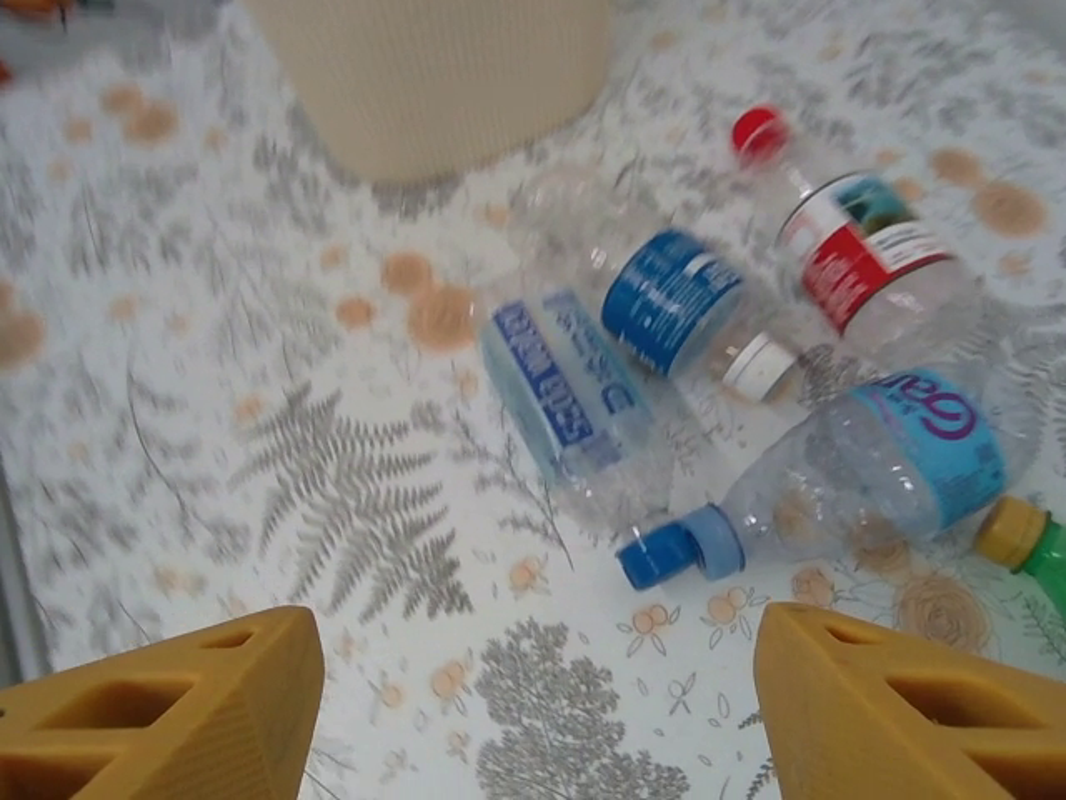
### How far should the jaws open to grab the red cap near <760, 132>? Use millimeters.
32 mm

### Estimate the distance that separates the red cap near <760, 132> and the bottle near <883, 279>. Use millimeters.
Somewhere around 133 mm.

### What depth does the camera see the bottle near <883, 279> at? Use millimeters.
299 mm.

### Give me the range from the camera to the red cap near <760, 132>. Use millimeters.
About 381 mm.

